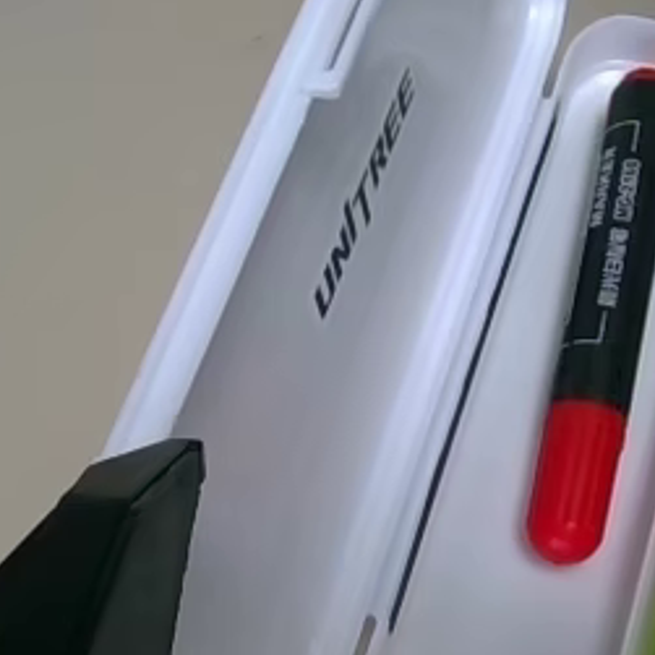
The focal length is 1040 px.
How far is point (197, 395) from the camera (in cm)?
14.6
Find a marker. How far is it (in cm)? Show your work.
Pixel: (583, 442)
Opposite edges: (573, 309), (642, 323)
Size in pixels = √((642 - 573)² + (323 - 309)²) = 70 px
Physical size ≈ 1.6 cm
Depth = focal length × physical size / size in pixels = 1040 × 1.6 / 70 = 23.8 cm
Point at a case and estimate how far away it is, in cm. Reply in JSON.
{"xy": [356, 340], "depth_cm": 20.0}
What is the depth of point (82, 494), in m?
0.10
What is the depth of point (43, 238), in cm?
26.9
